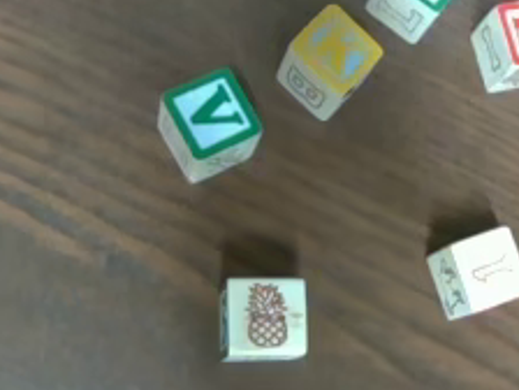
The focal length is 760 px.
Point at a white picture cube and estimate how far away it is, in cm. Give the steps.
Position in the image: (476, 270)
Opposite edges: (466, 239), (490, 306)
Size in pixels = sqrt((490 - 466)^2 + (306 - 239)^2) = 71 px
True size ≈ 3.0 cm
Distance from the camera = focal length * true size / size in pixels = 760 * 3.0 / 71 = 32.1 cm
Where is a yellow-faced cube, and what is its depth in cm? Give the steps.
Position in the image: (332, 54)
Opposite edges: (295, 97), (361, 25)
Size in pixels = sqrt((361 - 295)^2 + (97 - 25)^2) = 98 px
True size ≈ 4.1 cm
Distance from the camera = focal length * true size / size in pixels = 760 * 4.1 / 98 = 31.8 cm
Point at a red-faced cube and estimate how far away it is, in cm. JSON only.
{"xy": [517, 38], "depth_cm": 33.8}
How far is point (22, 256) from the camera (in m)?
0.29
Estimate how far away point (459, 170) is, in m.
0.35
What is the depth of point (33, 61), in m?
0.31
